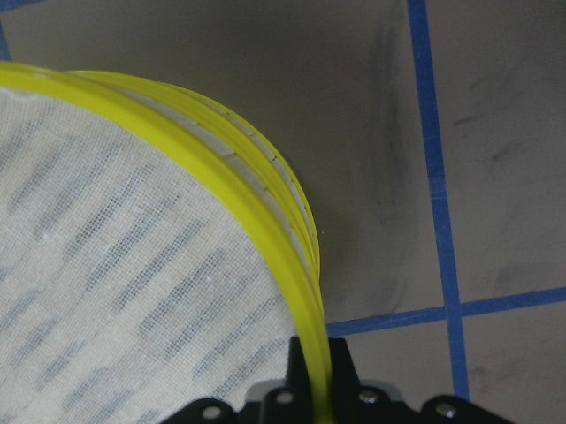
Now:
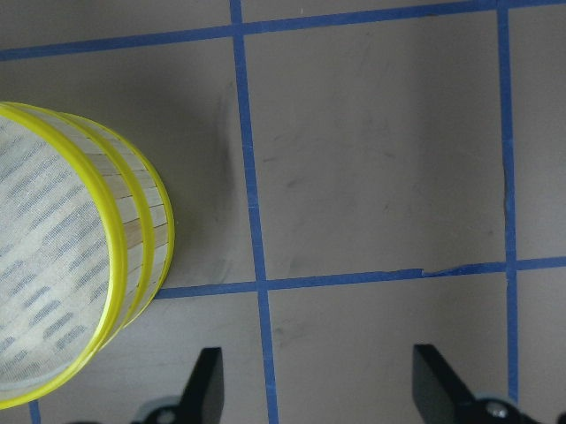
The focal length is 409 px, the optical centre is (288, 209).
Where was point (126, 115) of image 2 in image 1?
[230, 73]
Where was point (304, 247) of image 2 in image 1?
[519, 251]
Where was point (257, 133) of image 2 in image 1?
[443, 80]
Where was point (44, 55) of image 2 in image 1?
out of view
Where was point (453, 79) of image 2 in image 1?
out of view
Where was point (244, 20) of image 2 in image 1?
out of view
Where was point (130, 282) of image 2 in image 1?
hidden
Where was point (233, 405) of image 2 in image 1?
out of view
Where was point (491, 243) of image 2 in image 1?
out of view
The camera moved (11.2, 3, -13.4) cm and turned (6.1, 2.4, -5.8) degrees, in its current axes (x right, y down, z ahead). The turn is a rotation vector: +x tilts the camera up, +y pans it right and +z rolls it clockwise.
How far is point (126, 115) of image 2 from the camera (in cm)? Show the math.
Match in image 1: (230, 73)
Lens distortion: small
With the camera's turn undone = (230, 73) rotated by (-6.1, -2.4, 5.8) degrees = (226, 113)
Disparity in x = 226 − 126 = 100 px
Pixels from centre = 226 − 288 = -62 px
Depth = (focal length × move right − pixels from centre × move ahead) ÷ disparity = (409 × 11.2 − (-62) × (-13.4)) ÷ 100 = (4580.8 − 830.8) ÷ 100 = 3750 ÷ 100 = 37.5 cm
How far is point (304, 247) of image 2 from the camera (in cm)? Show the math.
Match in image 1: (519, 251)
Lens distortion: small
With the camera's turn undone = (519, 251) rotated by (-6.1, -2.4, 5.8) degrees = (494, 317)
Disparity in x = 494 − 304 = 190 px
Pixels from centre = 494 − 288 = 206 px
Depth = (focal length × move right − pixels from centre × move ahead) ÷ disparity = (409 × 11.2 − 206 × (-13.4)) ÷ 190 = (4580.8 − (-2760.4)) ÷ 190 = 7341.2 ÷ 190 = 38.6 cm
